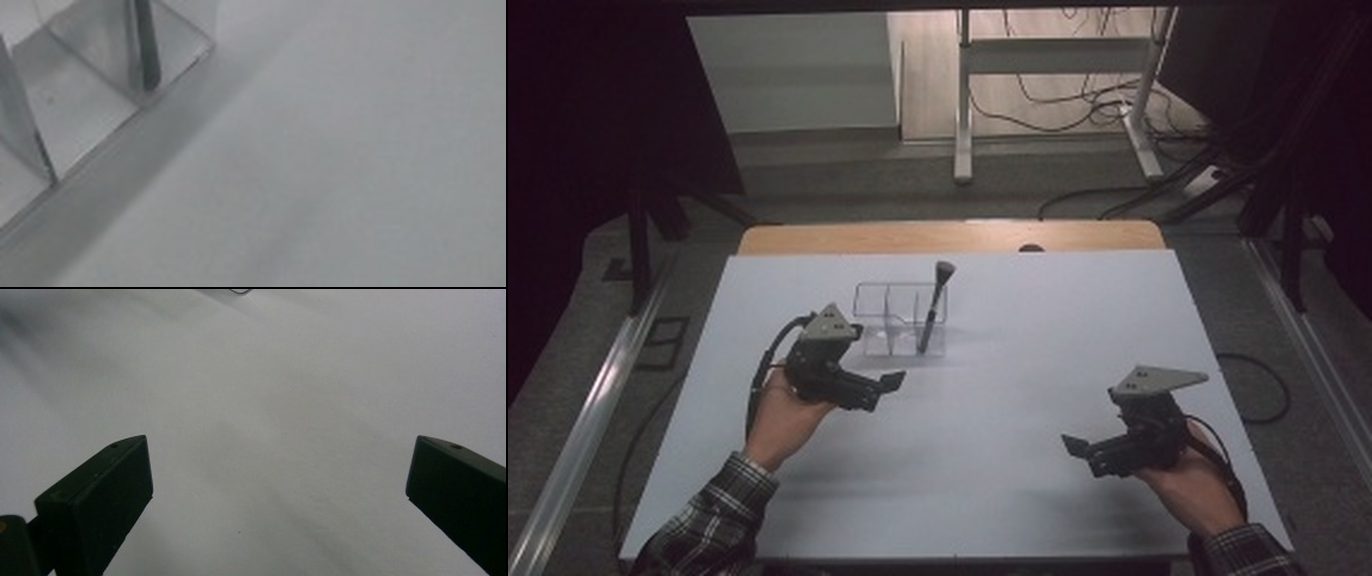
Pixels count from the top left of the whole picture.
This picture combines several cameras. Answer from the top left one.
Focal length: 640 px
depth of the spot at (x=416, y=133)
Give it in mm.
Approximately 235 millimeters
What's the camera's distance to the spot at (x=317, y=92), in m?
Approximately 0.242 meters
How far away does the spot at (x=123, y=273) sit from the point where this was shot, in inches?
Approximately 7.9 inches
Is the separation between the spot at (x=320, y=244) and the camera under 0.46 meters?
Yes
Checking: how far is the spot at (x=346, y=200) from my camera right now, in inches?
Approximately 8.6 inches
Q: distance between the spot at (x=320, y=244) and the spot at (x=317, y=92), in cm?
Approximately 6.1 centimeters
